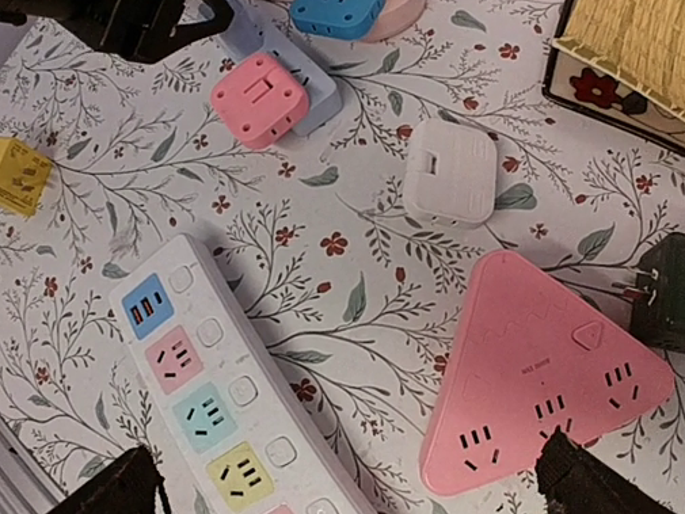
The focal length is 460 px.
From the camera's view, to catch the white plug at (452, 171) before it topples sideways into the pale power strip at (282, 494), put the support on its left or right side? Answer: Left
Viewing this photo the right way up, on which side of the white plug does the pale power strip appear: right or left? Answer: Left
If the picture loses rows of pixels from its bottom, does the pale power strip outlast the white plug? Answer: No
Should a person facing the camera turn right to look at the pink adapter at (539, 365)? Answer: No
